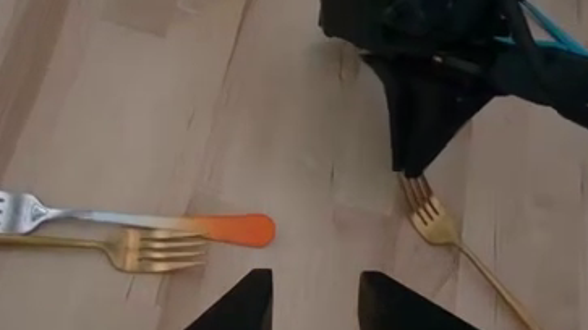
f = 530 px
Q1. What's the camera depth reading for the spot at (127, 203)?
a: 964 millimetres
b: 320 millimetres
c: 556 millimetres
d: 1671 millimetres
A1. b: 320 millimetres

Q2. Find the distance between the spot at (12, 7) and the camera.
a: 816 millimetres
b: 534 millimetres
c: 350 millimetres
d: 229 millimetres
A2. c: 350 millimetres

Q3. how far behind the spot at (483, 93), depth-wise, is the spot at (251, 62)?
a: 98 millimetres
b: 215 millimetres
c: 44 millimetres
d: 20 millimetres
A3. a: 98 millimetres

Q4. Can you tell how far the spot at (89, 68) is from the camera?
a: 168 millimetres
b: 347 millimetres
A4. b: 347 millimetres

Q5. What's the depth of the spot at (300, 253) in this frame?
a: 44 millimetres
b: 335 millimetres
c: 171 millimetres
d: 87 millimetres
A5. b: 335 millimetres

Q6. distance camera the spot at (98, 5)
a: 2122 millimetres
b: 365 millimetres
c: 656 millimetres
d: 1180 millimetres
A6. b: 365 millimetres

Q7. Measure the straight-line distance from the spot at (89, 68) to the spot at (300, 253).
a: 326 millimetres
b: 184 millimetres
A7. b: 184 millimetres

